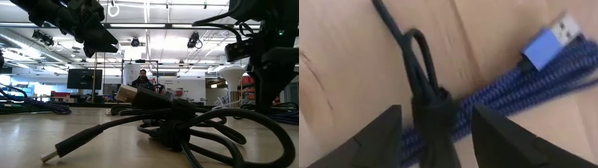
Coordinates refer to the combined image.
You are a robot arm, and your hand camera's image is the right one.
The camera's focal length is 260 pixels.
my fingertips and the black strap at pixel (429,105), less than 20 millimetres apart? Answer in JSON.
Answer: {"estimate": true}
